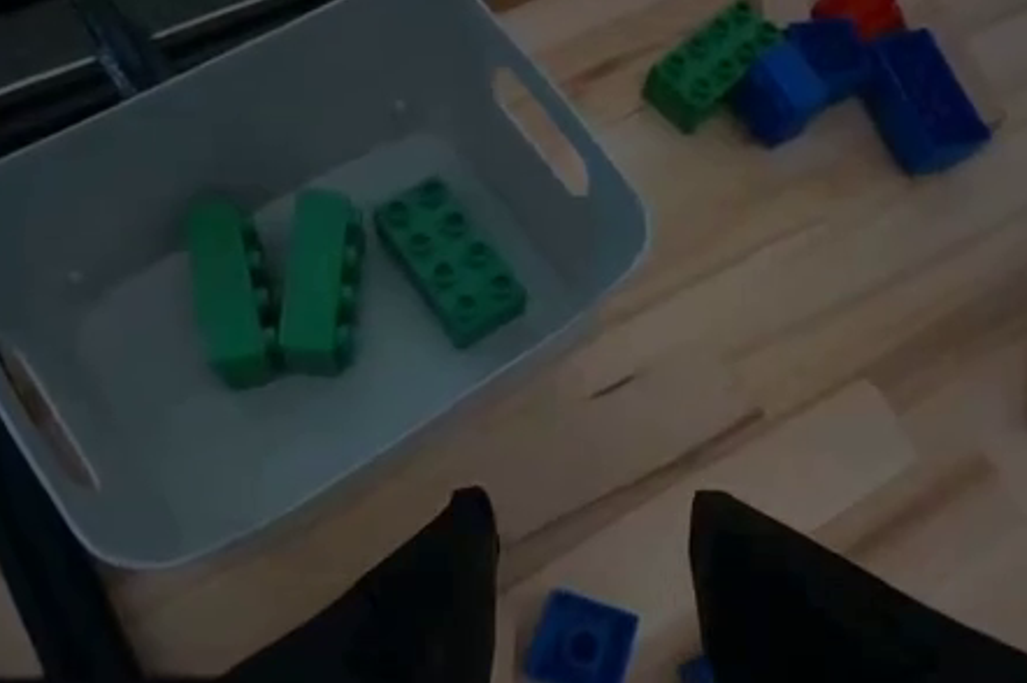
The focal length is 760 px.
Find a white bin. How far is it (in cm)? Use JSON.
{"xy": [551, 198], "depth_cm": 29.0}
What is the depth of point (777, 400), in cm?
31.9
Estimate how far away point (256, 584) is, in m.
0.28
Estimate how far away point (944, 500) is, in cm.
31.4
